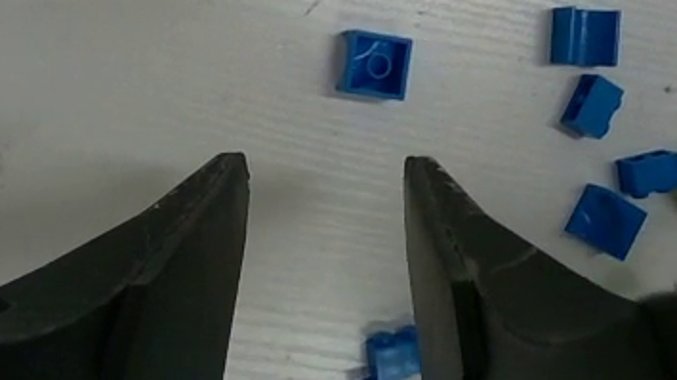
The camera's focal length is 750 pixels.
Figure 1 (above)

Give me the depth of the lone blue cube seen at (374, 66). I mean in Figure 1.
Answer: 0.190 meters
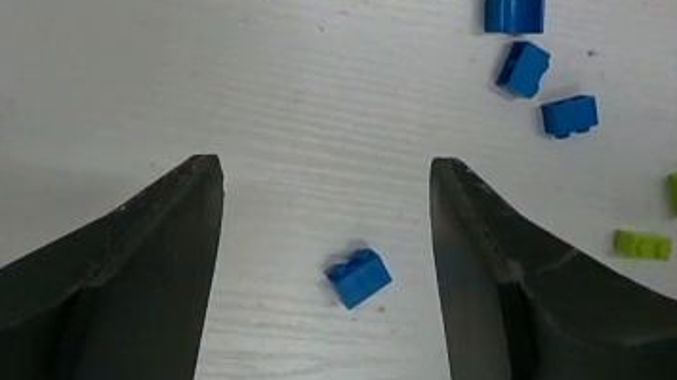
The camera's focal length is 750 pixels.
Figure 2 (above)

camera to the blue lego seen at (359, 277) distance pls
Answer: 0.216 meters
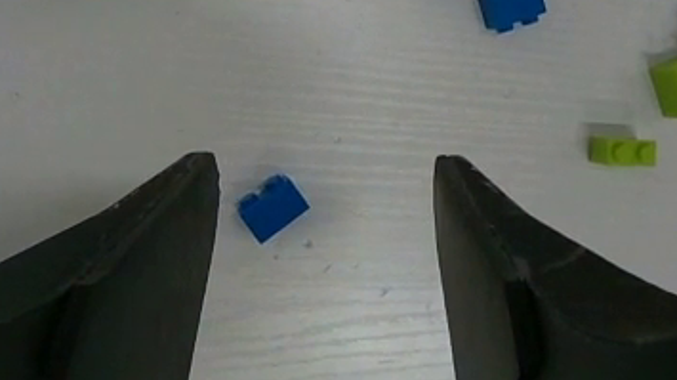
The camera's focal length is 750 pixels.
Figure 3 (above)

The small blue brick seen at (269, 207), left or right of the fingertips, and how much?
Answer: left 0.018 meters
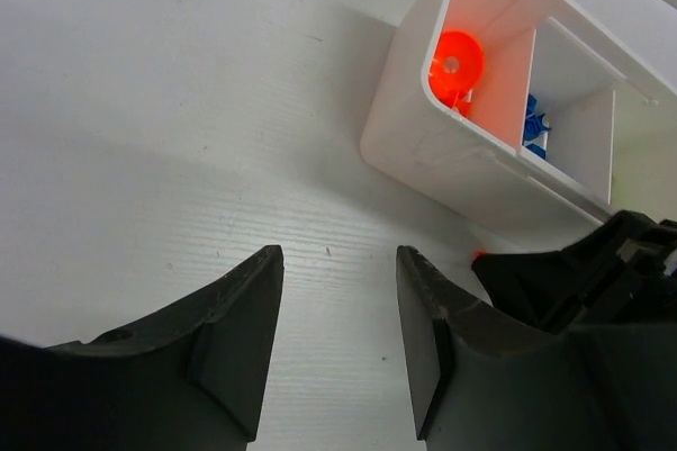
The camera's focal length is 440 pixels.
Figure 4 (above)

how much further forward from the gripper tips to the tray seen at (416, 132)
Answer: 0.101 meters
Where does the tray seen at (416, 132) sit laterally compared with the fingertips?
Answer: right 0.036 meters
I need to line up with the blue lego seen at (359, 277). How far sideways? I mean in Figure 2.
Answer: right 0.004 meters
